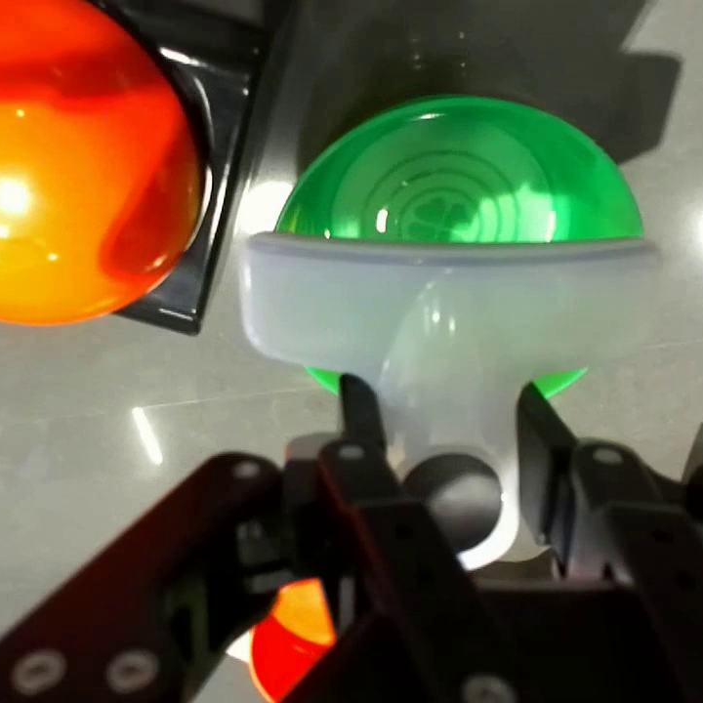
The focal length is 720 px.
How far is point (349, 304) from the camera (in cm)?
15.3
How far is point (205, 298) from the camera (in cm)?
22.1
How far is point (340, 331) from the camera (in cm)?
15.5
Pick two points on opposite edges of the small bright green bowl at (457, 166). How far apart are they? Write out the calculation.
Physical size ~ 9.7 cm
Edge pixels: (307, 170), (618, 170)
Apparent size = 618 - 307 = 311 px
